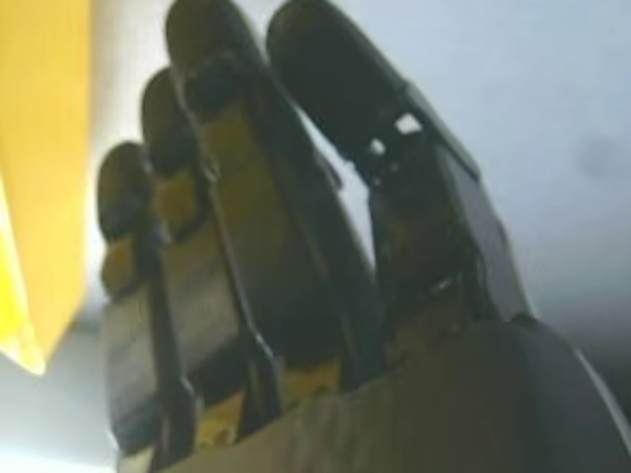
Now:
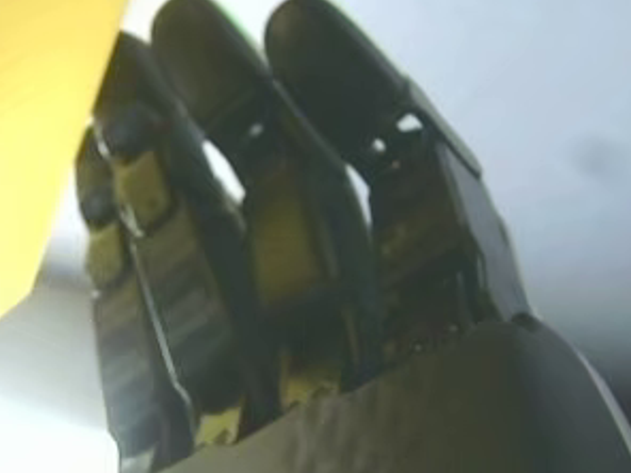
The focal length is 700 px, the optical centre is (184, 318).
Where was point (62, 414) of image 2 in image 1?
[35, 450]
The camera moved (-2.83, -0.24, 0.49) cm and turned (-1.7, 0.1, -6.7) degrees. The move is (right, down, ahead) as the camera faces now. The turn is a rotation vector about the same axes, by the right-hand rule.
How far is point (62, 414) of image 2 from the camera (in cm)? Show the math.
In image 1: (35, 450)
Lens distortion: small
Corrected for the turn = (35, 450) rotated by (1.7, -0.1, 6.7) degrees = (21, 410)
Parallax in x = 21 - 62 = -41 px
Pixels from centre = 21 - 184 = -163 px
Depth = (focal length · move right - pixels from centre · move ahead) / parallax = (700 · (-2.83) - (-163) · 0.49) / (-41) = (-1981 - (-79.87)) / (-41) = -1901.13 / (-41) = 46.4 cm
